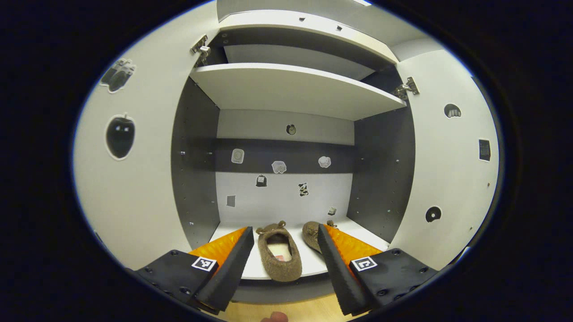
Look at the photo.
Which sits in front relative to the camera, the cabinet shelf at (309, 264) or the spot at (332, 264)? the spot at (332, 264)
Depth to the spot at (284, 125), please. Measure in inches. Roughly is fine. 18 in
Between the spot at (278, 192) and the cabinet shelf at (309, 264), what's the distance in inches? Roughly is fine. 11 in
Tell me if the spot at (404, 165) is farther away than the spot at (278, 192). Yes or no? no
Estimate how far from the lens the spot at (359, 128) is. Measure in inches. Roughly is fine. 18 in
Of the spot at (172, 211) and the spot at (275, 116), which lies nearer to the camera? the spot at (172, 211)
